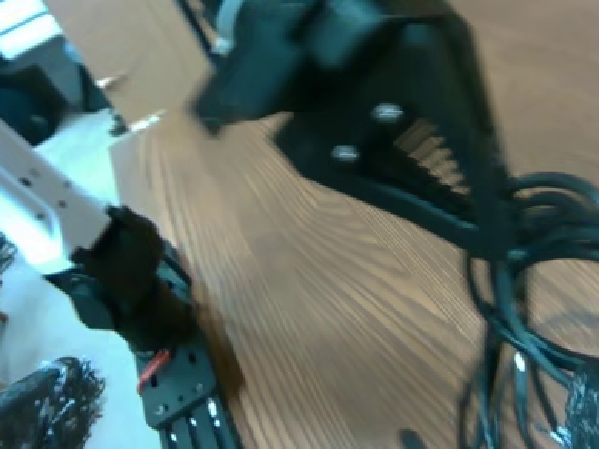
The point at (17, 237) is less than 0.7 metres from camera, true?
yes
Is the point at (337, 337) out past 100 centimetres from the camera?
no
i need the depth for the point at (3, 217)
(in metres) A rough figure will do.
roughly 0.38 metres
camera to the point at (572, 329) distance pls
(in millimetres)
roughly 382 millimetres
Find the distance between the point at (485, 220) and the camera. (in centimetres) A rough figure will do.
roughly 16 centimetres
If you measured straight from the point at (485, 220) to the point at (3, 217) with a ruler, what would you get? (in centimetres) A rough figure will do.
roughly 35 centimetres
